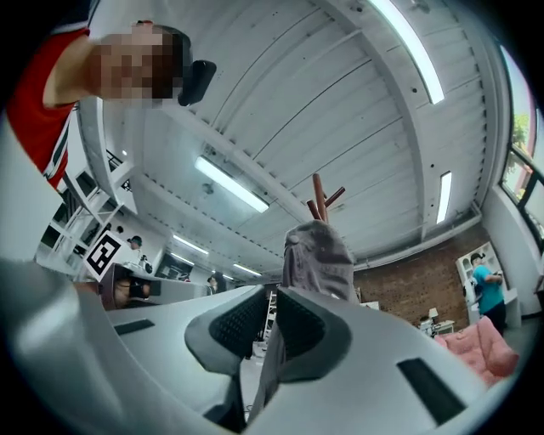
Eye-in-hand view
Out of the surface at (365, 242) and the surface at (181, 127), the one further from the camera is the surface at (365, 242).
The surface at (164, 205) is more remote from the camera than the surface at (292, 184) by 1.0 m.
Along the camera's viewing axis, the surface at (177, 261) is 5.4 m out.
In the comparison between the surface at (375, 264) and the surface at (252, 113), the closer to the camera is the surface at (252, 113).
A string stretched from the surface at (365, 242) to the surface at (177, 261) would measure 7.7 m.
